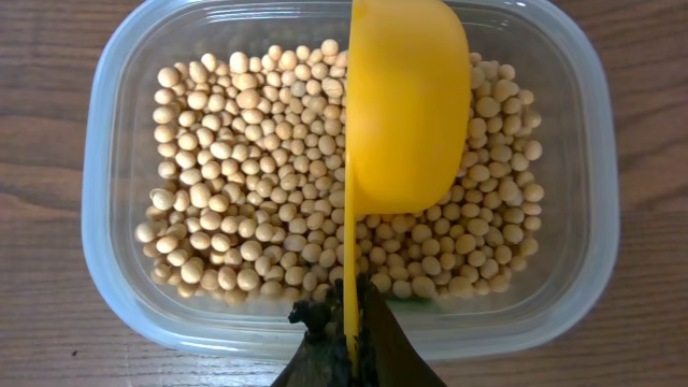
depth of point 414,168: 0.094 m
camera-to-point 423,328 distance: 0.103 m
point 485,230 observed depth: 0.124 m
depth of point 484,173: 0.125 m
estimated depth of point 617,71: 0.187 m
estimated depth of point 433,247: 0.125 m
